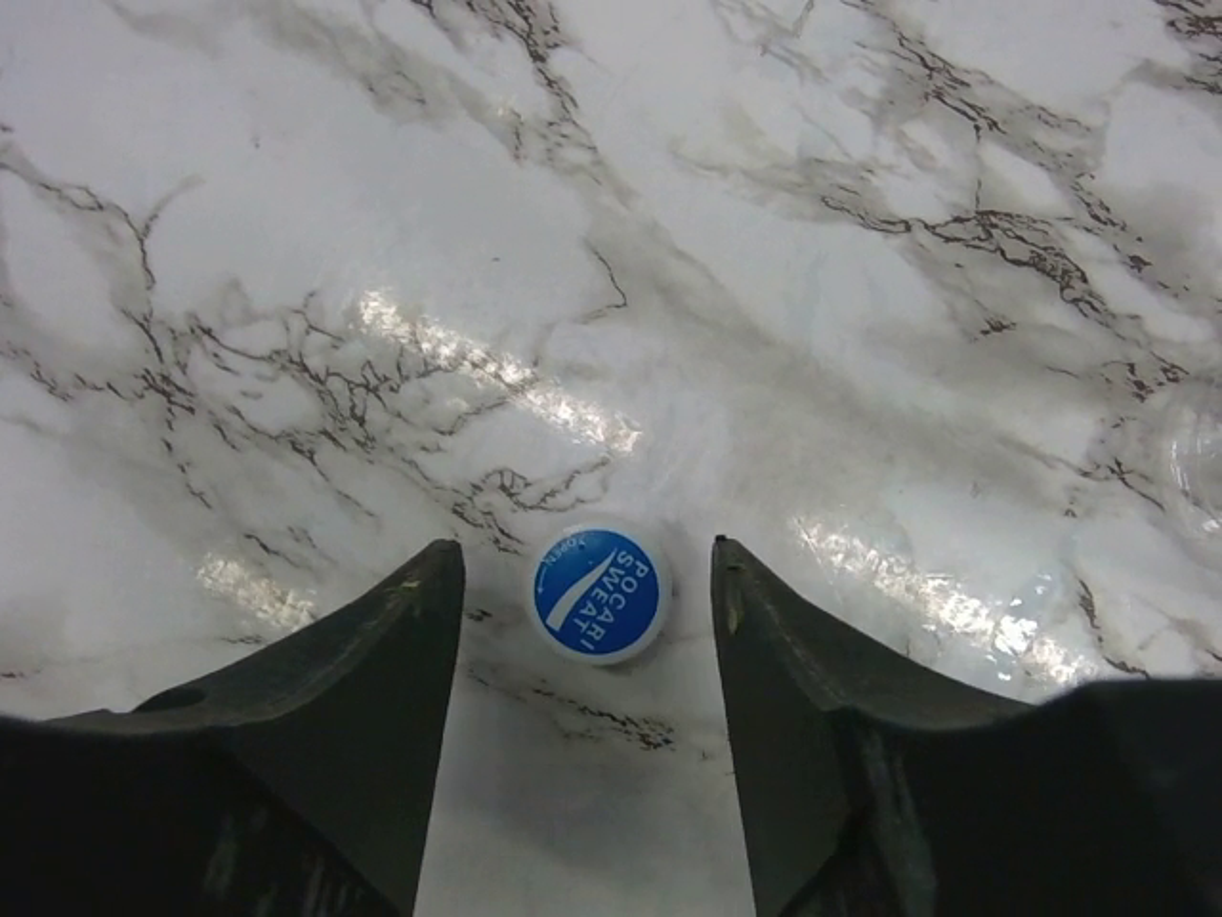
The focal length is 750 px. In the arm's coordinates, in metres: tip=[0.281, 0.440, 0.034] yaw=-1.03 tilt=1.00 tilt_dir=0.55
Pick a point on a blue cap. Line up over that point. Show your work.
Blue cap: pixel (600, 577)
Where the gripper would land: (585, 561)
Error right in the image ≈ 0.003 m
Error up in the image ≈ -0.003 m
Image right, in the arm's axes = (cos(yaw), sin(yaw)) = (cos(-1.03), sin(-1.03)) = (0.515, -0.857)
Image up, in the arm's axes = (-sin(yaw), cos(yaw)) = (0.857, 0.515)
Move = error right · image right + error up · image up = 0.003 · (0.515, -0.857) + (-0.003) · (0.857, 0.515) = (-0.001, -0.004) m
Goal = tip + move = (0.281, 0.440) + (-0.001, -0.004) = (0.280, 0.436) m
Length of the move = √((-0.001)² + (-0.004)²) = 0.004 m
Lined up to begin with (within 0.02 m)? 0.004 < 0.02, so yes
